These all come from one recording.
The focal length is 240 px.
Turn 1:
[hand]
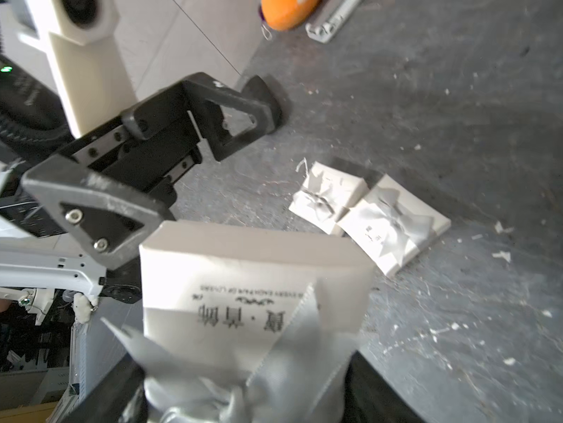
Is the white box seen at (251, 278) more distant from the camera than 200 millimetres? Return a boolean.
false
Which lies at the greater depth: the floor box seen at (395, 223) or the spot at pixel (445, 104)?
the spot at pixel (445, 104)
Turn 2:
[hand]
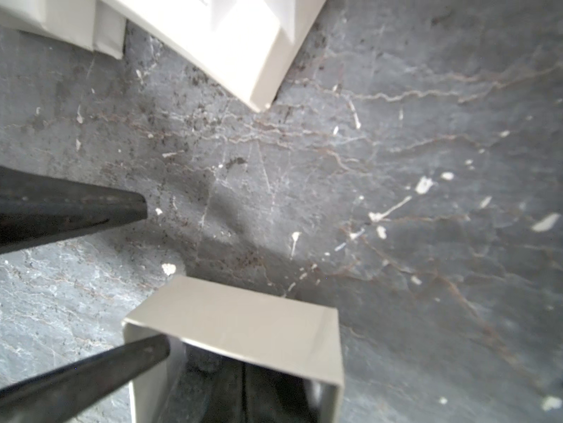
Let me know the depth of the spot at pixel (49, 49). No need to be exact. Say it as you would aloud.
one hundred millimetres
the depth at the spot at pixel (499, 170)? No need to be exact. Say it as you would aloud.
eighty-eight millimetres
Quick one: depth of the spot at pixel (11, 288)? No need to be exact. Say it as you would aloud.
one hundred twenty-nine millimetres
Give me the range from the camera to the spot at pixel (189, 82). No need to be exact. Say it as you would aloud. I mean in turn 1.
one hundred sixty millimetres
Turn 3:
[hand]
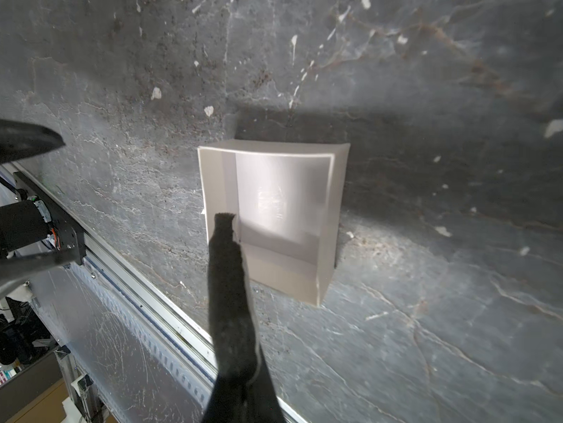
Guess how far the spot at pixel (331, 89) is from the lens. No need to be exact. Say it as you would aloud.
one hundred nineteen millimetres
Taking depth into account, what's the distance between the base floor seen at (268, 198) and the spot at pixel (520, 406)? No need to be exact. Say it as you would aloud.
one hundred fifty-seven millimetres
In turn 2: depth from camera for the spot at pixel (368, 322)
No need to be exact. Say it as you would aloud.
one hundred two millimetres
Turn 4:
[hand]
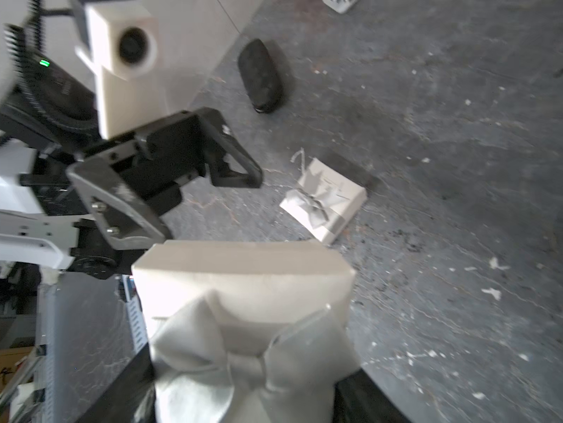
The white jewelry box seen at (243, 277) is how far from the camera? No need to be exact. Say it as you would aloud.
seventy-five millimetres
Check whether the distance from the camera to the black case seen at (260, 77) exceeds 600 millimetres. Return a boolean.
false
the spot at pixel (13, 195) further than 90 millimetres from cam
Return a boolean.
true
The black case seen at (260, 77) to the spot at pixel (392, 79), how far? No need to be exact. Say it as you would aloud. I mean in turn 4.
two hundred millimetres
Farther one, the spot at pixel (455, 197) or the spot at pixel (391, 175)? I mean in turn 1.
the spot at pixel (391, 175)
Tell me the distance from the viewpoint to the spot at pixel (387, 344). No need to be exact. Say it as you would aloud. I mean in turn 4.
two hundred fifty-seven millimetres
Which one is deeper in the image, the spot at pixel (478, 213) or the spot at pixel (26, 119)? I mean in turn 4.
the spot at pixel (478, 213)
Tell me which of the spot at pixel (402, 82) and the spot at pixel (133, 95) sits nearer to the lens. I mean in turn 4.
the spot at pixel (133, 95)
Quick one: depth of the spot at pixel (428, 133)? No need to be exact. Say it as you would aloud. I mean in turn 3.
one hundred eleven millimetres
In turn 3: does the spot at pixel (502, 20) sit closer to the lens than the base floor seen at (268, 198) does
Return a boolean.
true
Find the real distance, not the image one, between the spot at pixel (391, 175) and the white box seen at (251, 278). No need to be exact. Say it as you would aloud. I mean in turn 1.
two hundred ninety-one millimetres
